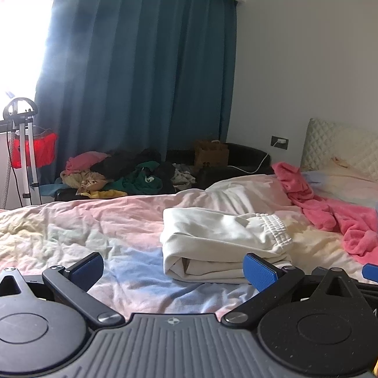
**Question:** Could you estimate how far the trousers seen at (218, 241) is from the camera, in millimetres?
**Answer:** 475 millimetres

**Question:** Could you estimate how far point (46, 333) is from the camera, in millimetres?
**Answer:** 42 millimetres

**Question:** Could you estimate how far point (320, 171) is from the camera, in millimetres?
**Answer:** 1089 millimetres

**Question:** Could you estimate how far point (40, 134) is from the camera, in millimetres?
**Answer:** 1149 millimetres

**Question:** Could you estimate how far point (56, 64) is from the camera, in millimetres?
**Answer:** 1264 millimetres

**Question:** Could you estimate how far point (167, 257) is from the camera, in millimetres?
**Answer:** 449 millimetres

